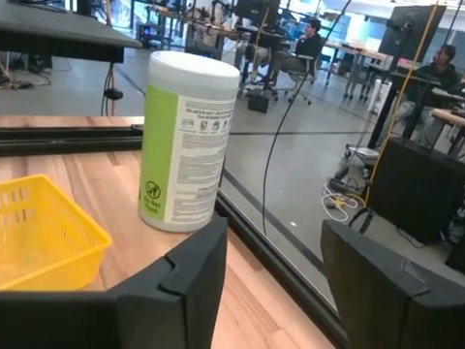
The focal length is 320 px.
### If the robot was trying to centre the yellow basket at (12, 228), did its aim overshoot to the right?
yes

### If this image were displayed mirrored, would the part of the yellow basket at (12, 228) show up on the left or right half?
right

